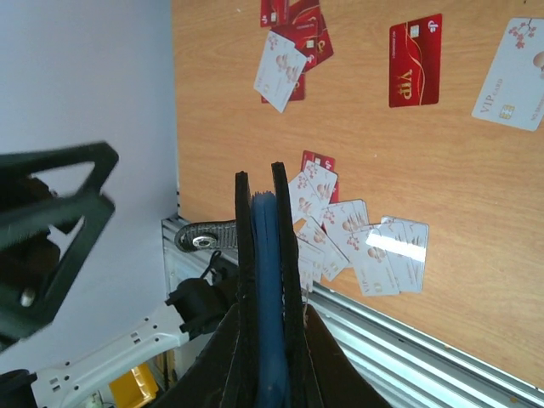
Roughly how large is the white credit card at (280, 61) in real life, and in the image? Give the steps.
Actual span ≈ 8.7 cm
Opposite edges: (264, 97), (290, 41)
Span in the image = √((290 − 264)² + (97 − 41)²) = 62 px
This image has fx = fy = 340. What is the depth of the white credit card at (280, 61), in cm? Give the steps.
Distance = focal length × actual span / span in the image = 340 × 8.7 / 62 = 47.7 cm
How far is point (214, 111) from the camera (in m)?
0.599
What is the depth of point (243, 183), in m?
0.091
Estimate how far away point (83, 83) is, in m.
0.615
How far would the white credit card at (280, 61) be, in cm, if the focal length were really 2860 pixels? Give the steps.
Distance = focal length × actual span / span in the image = 2860 × 8.7 / 62 = 401.3 cm
